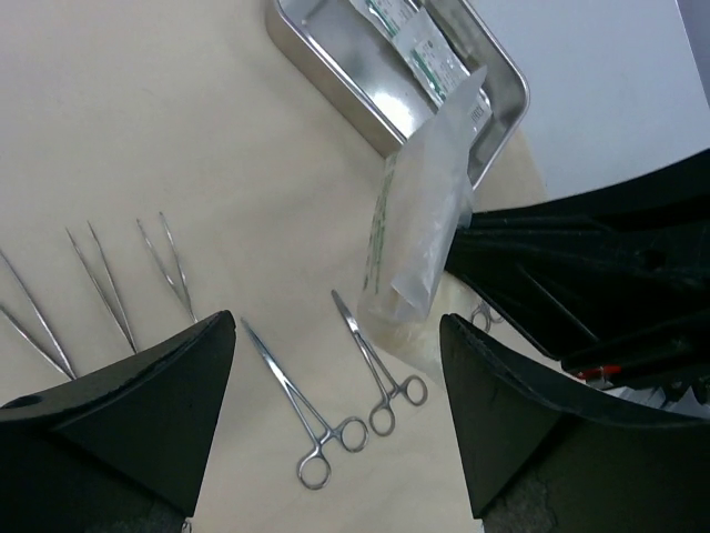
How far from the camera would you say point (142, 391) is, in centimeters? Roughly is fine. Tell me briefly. Along the camera's viewing axis, point (142, 391) is 9 cm out.
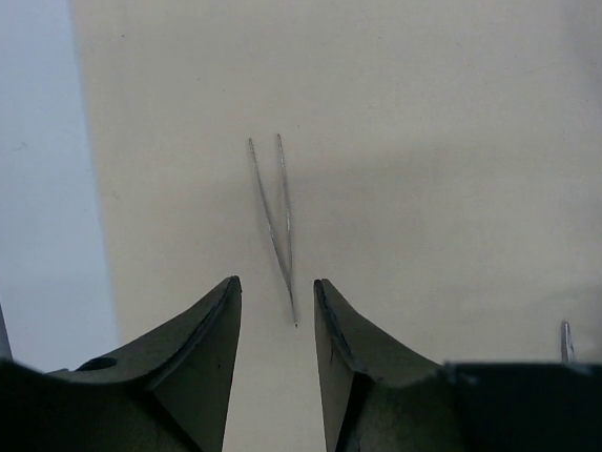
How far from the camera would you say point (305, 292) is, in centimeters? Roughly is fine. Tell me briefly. Along the camera's viewing axis, point (305, 292) is 30 cm out.
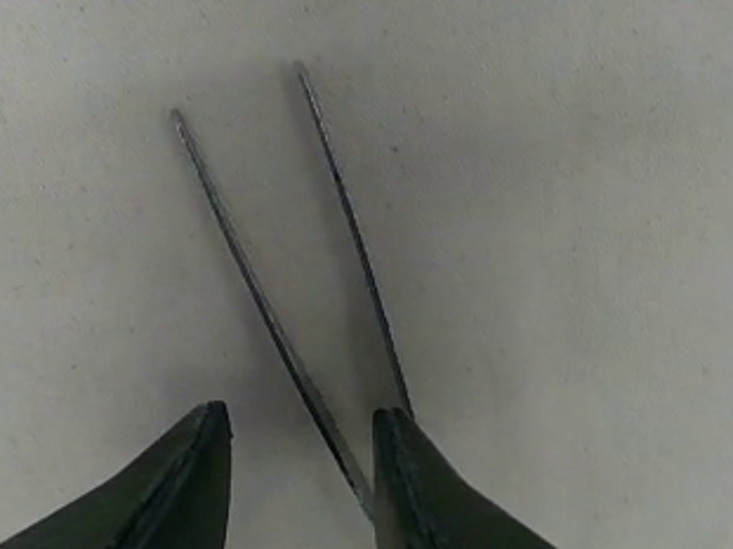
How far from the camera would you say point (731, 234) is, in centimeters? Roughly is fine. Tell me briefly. Along the camera's viewing axis, point (731, 234) is 15 cm out.
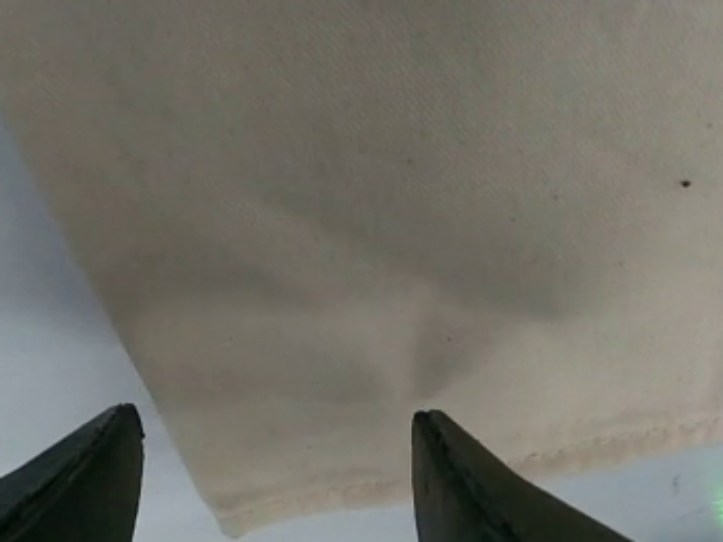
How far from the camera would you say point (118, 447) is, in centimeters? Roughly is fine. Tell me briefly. Along the camera's viewing axis, point (118, 447) is 13 cm out.
